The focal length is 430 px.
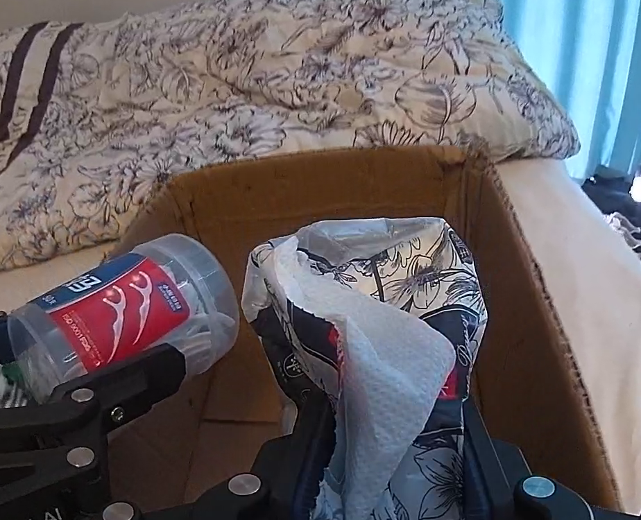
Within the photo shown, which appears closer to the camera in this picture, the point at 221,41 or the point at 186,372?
the point at 186,372

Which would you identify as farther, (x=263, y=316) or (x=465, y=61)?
(x=465, y=61)

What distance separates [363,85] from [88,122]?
1.898ft

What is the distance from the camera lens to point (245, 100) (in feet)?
2.042

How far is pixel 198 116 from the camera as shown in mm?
606

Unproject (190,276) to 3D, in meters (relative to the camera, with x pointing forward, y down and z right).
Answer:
(0.168, 0.006, -0.053)

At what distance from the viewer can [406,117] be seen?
0.444 metres

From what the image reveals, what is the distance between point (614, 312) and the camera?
31.4cm

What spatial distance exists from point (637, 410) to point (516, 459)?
0.259 meters

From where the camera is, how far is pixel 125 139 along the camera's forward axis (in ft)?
1.995

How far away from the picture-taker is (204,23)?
71.7 cm

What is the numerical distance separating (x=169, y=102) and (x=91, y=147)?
159mm

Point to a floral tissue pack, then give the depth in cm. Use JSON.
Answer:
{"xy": [383, 384], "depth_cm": 8.8}

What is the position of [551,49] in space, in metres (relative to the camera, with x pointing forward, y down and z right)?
(1.115, -0.702, 0.708)

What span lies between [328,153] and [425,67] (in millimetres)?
345

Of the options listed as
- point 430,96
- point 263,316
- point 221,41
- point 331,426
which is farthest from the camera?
point 221,41

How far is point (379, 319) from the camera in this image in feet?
0.325

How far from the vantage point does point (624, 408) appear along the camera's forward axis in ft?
0.802
